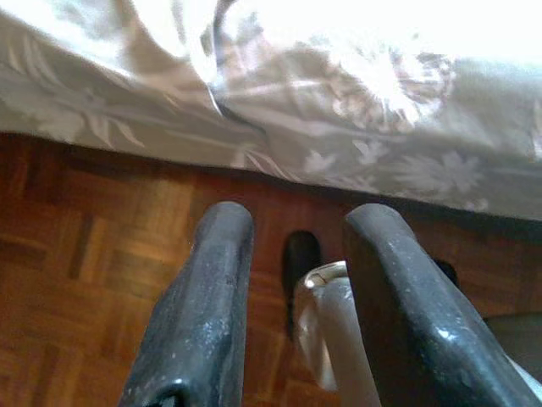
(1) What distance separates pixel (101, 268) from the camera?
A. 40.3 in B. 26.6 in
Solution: B. 26.6 in
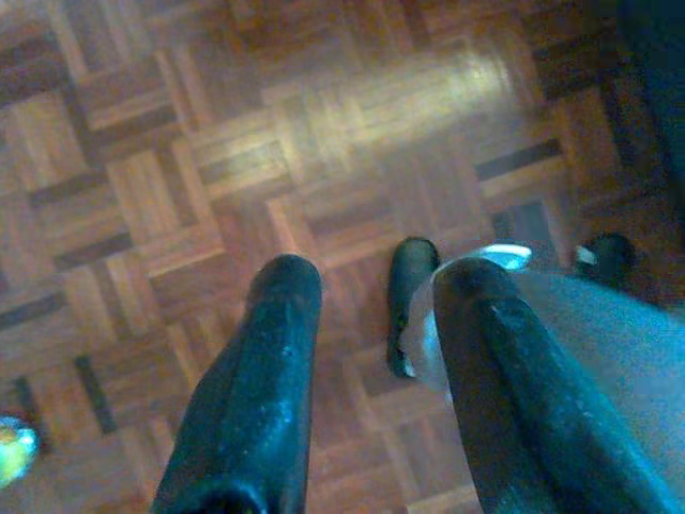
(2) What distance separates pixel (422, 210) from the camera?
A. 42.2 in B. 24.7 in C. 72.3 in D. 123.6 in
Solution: B. 24.7 in
